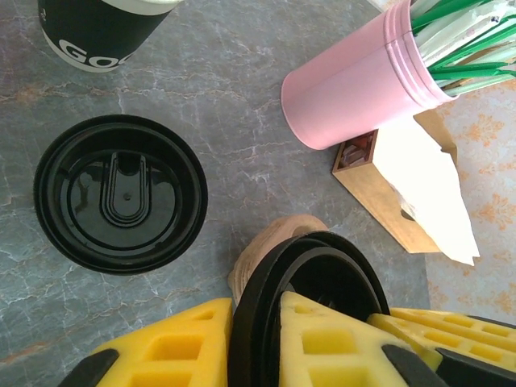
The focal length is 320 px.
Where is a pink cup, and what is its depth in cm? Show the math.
Location: (355, 93)
Edges: (284, 114), (419, 53)
Span in the image = √((419 - 284)² + (114 - 53)²) = 148 px
Actual span ≈ 15.4 cm
Distance from the camera = focal length · actual span / span in the image = 320 · 15.4 / 148 = 33.3 cm
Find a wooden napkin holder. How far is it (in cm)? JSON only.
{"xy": [387, 201], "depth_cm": 40.9}
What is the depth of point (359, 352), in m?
0.062
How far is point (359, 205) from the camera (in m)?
0.438
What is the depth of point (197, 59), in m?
0.312
